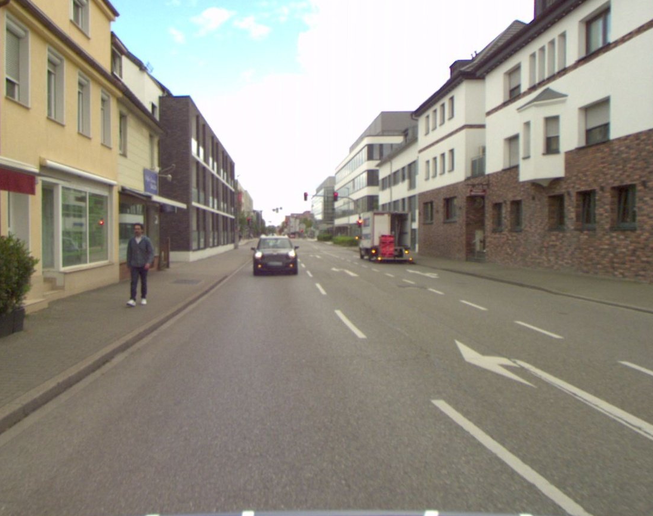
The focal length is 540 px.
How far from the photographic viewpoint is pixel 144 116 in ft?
58.7

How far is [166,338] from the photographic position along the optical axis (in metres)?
8.87

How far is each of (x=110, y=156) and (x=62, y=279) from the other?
468cm

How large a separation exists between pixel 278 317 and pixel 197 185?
24703 millimetres

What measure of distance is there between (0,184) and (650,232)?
16067mm

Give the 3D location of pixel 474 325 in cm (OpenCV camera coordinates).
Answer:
(241, 113, 974)

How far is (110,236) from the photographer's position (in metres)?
15.1

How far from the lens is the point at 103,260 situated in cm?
1509

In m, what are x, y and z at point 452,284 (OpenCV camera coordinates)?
(3.69, 0.78, 17.50)

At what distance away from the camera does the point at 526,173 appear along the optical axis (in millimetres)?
21749

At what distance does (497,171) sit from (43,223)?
20276 millimetres

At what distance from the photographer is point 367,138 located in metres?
79.1

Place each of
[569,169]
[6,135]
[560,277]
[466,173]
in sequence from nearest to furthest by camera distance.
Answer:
[6,135]
[560,277]
[569,169]
[466,173]

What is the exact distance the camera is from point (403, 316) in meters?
10.6

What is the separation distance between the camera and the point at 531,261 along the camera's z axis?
75.7ft

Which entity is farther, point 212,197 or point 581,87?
point 212,197

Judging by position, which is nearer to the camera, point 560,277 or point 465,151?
point 560,277

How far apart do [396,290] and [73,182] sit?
8.88m

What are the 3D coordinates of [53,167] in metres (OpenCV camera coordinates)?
(-5.88, -1.93, 10.80)

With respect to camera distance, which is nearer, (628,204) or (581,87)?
(628,204)

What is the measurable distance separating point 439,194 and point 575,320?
24426 millimetres

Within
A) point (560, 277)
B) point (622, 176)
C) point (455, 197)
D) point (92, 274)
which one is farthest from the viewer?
point (455, 197)

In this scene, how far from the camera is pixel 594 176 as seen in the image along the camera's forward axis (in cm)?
1872
